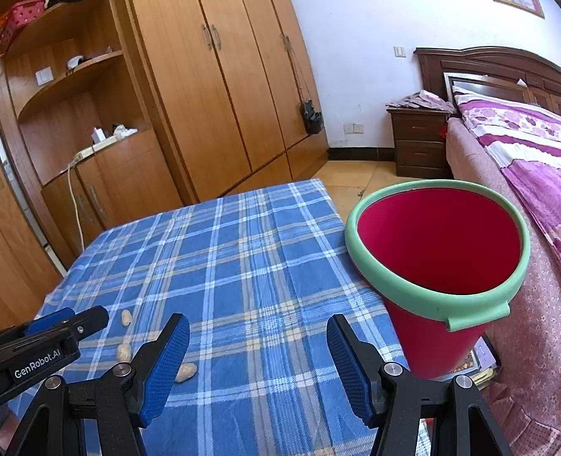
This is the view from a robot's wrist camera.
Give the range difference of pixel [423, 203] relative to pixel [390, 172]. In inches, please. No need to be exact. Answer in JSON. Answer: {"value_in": -59}
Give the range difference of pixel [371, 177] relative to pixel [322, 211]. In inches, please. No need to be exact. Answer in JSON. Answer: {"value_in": 57}
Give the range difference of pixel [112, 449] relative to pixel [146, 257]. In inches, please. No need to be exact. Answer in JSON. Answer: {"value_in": -14}
